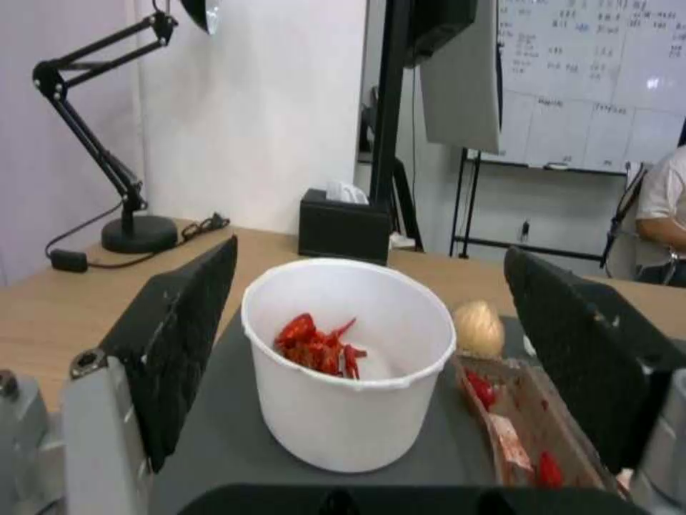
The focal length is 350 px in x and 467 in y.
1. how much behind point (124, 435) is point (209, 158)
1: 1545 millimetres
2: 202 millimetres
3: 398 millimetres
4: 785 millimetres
4
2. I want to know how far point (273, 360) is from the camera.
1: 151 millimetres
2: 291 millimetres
2
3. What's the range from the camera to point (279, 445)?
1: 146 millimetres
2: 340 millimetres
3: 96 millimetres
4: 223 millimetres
2
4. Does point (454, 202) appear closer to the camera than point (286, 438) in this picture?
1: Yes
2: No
2
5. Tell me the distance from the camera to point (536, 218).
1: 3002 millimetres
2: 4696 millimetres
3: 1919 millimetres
1
